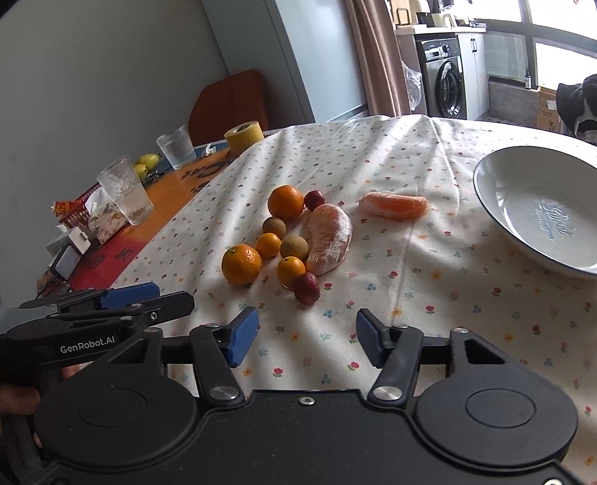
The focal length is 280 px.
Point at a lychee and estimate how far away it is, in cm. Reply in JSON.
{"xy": [306, 287], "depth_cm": 22.0}
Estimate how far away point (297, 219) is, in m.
0.323
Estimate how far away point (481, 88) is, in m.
1.805
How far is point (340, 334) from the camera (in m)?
0.202
